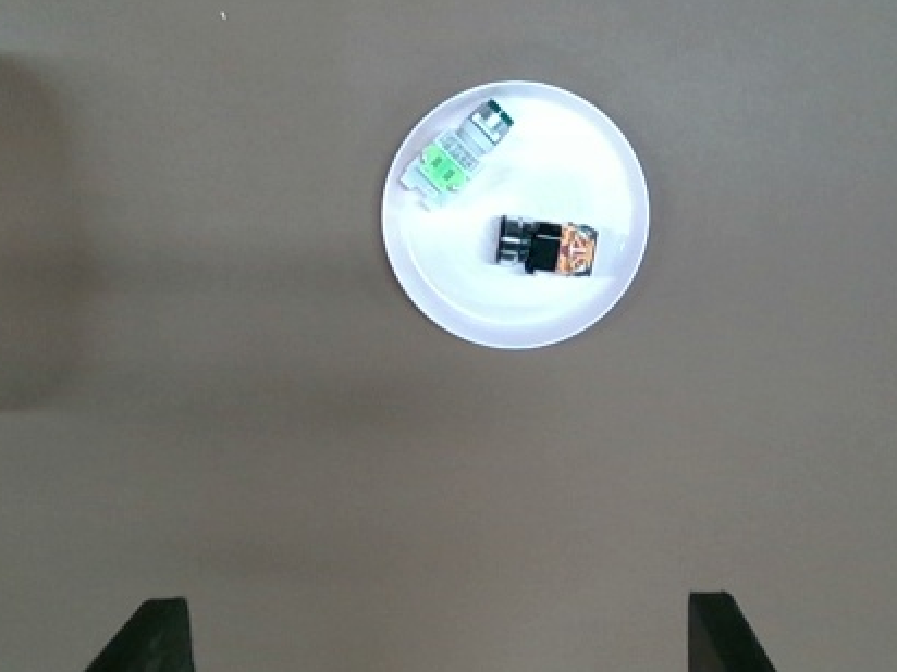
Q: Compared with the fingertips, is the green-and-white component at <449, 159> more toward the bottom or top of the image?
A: top
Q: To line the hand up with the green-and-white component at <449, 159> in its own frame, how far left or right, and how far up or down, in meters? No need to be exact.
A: 0.02 to the left; 0.11 up
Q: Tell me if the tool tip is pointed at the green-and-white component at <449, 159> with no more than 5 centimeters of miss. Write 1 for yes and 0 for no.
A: 0
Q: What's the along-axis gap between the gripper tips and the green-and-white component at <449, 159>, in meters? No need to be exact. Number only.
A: 0.41
